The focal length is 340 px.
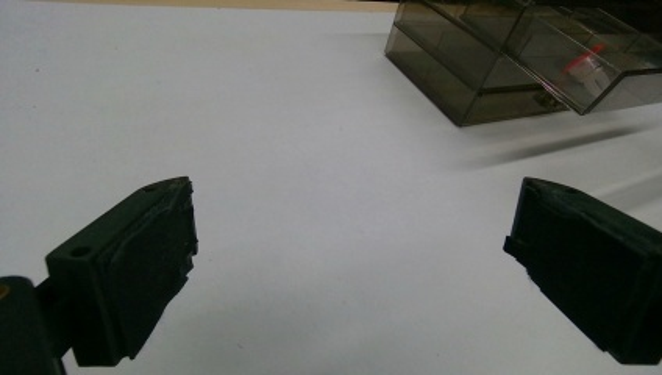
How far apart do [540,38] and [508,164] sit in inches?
3.78

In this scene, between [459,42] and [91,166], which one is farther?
[459,42]

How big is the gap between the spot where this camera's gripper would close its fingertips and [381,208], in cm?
10.5

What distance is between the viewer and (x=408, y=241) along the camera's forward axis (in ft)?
0.661

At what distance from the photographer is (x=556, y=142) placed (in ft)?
1.035

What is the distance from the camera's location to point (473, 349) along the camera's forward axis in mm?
164

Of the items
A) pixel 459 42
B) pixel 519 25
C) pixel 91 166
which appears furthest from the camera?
pixel 459 42

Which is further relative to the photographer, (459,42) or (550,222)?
(459,42)

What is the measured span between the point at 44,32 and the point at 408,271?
34.3 cm

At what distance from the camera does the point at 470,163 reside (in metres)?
0.267

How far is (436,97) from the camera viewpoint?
12.38 inches

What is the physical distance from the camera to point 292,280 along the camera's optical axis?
170 millimetres

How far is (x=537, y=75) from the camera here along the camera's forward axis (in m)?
0.230

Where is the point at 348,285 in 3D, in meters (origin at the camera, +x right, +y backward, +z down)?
(0.009, -0.175, 0.050)

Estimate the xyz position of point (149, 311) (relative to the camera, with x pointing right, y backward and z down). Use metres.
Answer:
(-0.038, -0.071, 0.026)

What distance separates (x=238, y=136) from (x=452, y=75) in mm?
189

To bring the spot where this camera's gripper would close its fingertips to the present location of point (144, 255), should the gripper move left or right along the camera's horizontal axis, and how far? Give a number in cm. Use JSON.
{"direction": "left", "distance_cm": 4.8}

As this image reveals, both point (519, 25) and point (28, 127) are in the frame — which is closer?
point (28, 127)

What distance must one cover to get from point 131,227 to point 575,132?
39.7cm

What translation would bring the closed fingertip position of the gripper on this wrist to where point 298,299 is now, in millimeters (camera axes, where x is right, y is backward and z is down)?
(-25, -51, 47)

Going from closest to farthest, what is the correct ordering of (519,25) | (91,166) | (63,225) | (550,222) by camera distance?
(550,222), (63,225), (91,166), (519,25)

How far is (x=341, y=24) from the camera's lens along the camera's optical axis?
0.412m

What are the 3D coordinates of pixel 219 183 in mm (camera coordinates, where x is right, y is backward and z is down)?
(-67, -204, -3)

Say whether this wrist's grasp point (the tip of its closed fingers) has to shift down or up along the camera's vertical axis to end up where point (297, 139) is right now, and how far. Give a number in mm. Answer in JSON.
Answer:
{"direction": "up", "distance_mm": 42}

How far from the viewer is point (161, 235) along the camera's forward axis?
75 millimetres

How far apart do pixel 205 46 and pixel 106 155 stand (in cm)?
16.0

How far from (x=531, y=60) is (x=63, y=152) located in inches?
12.05
